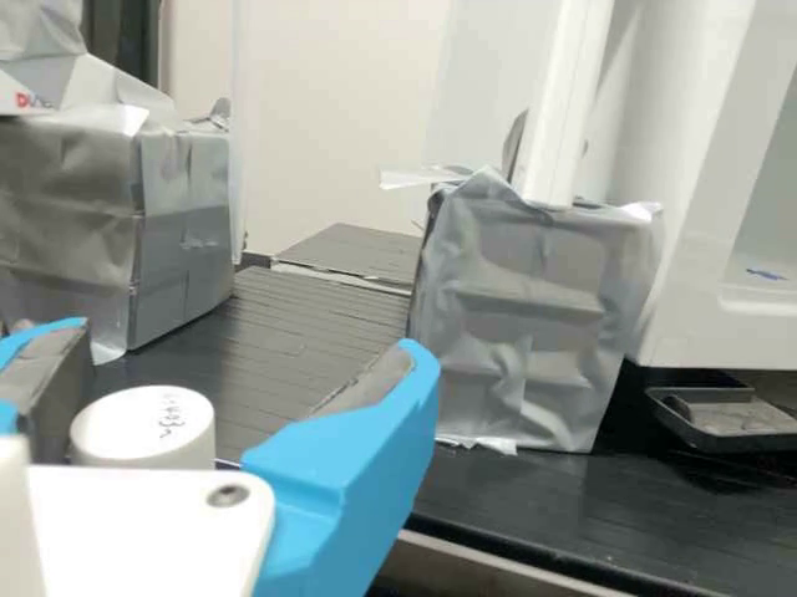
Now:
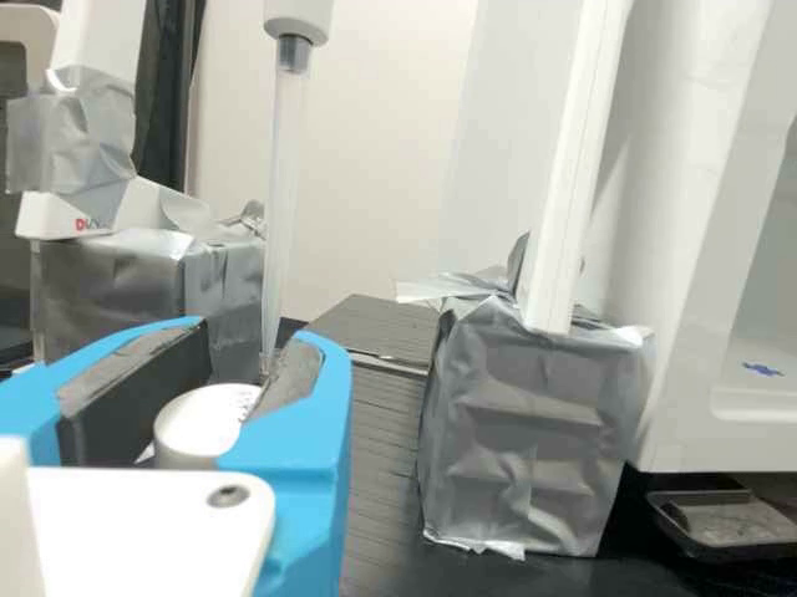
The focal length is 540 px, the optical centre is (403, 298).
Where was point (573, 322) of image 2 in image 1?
[574, 203]
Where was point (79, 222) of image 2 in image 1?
[20, 97]
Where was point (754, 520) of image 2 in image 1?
[756, 417]
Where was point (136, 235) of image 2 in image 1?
[84, 111]
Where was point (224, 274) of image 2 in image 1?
[189, 165]
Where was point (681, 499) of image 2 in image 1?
[682, 394]
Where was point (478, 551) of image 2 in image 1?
[468, 446]
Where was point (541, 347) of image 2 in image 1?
[539, 225]
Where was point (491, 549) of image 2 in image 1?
[481, 444]
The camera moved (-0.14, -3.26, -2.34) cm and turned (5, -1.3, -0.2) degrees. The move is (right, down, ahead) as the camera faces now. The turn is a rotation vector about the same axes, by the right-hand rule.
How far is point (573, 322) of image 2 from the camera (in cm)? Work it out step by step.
Same point in image 1: (574, 203)
Lens distortion: small
With the camera's turn undone = (574, 203) rotated by (-5, 1.3, 0.2) degrees = (586, 251)
Disparity in y = 251 - 322 = -71 px
Pixels from centre = 251 - 298 = -47 px
Depth = (focal length * move down - pixels from centre * move ahead) / disparity = (540 * (-3.26) - (-47) * (-2.34)) / (-71) = (-1760.4 - 109.98) / (-71) = -1870.38 / (-71) = 26.3 cm
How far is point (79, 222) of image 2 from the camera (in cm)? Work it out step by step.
Same point in image 1: (20, 97)
Lens distortion: small
With the camera's turn undone = (20, 97) rotated by (-5, 1.3, 0.2) degrees = (49, 150)
Disparity in y = 150 - 222 = -72 px
Pixels from centre = 150 - 298 = -148 px
Depth = (focal length * move down - pixels from centre * move ahead) / disparity = (540 * (-3.26) - (-148) * (-2.34)) / (-72) = (-1760.4 - 346.32) / (-72) = -2106.72 / (-72) = 29.3 cm
